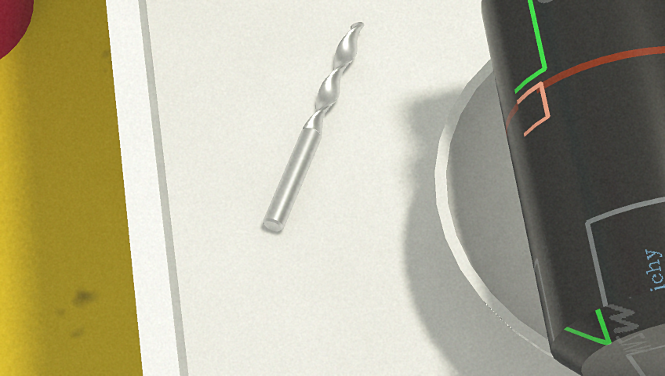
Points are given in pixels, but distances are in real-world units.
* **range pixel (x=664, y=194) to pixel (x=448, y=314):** 4.1 inches
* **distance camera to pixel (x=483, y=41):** 20.6 inches
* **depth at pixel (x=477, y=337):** 18.6 inches
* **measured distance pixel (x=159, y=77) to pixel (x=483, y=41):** 3.8 inches
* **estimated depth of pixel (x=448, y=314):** 18.7 inches
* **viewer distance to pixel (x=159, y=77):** 20.3 inches
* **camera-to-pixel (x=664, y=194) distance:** 15.3 inches
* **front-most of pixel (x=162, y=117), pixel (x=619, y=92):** pixel (x=619, y=92)
